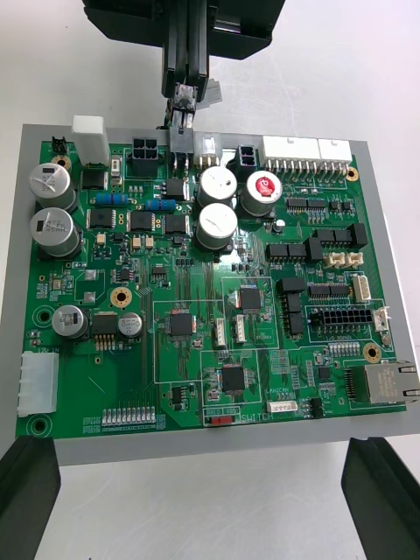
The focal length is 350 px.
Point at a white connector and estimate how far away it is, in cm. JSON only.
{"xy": [360, 284], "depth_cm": 16.8}
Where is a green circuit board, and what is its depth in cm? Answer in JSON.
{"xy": [178, 366], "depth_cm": 15.0}
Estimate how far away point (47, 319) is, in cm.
14.8
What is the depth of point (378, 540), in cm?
8.3
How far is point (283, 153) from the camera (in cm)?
18.0
